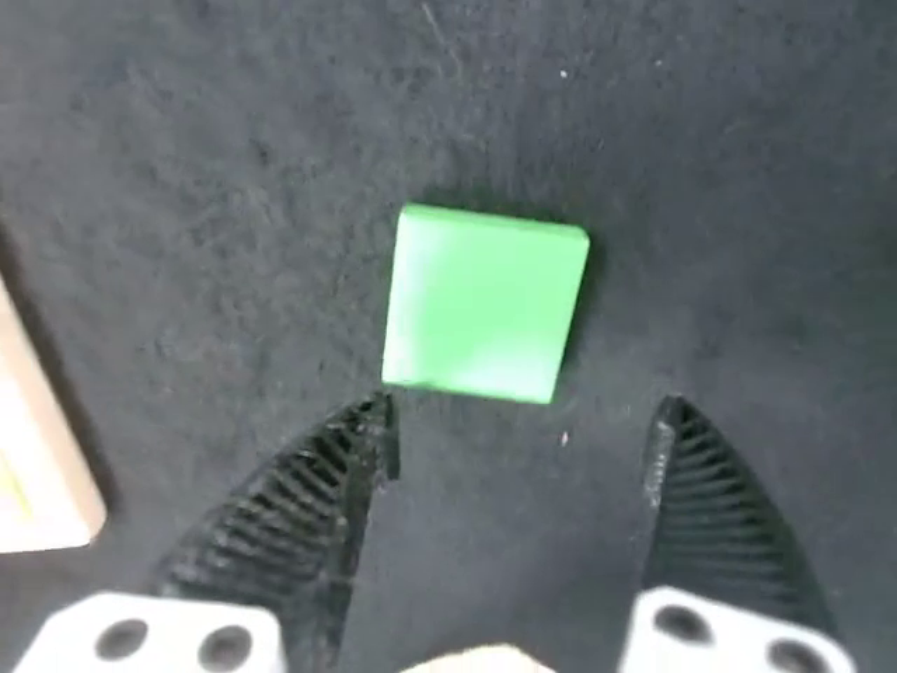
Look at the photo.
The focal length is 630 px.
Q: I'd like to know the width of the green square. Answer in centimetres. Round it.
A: 3 cm
